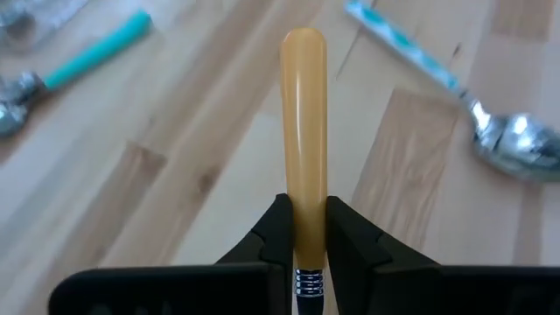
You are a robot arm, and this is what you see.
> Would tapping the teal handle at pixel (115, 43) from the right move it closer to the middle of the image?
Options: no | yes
no
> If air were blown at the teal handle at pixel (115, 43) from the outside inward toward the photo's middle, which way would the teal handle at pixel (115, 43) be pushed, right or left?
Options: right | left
right
